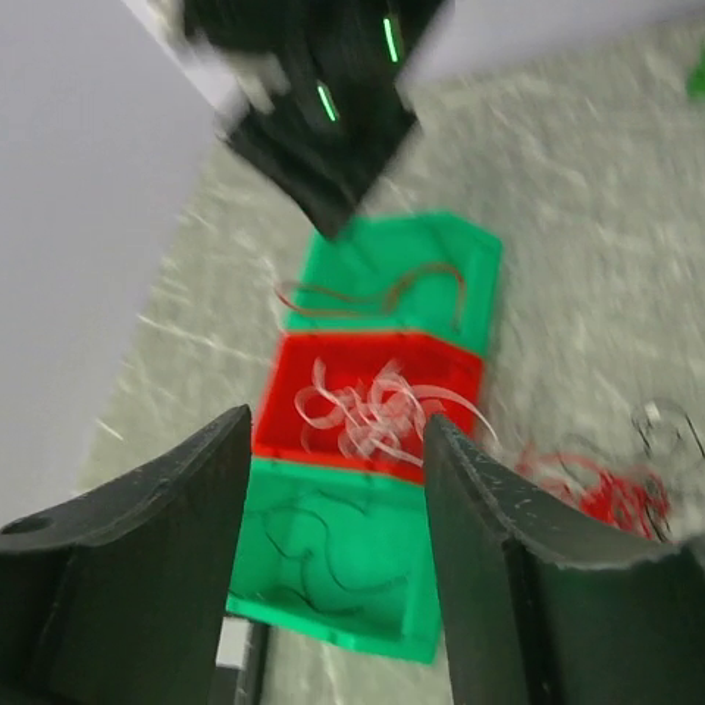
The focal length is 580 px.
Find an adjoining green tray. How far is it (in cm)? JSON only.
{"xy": [334, 566], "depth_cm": 49.7}
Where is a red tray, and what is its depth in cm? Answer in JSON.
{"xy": [353, 356], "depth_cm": 52.6}
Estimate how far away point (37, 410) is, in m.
0.666
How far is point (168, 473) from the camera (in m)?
0.099
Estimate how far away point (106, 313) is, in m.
0.745
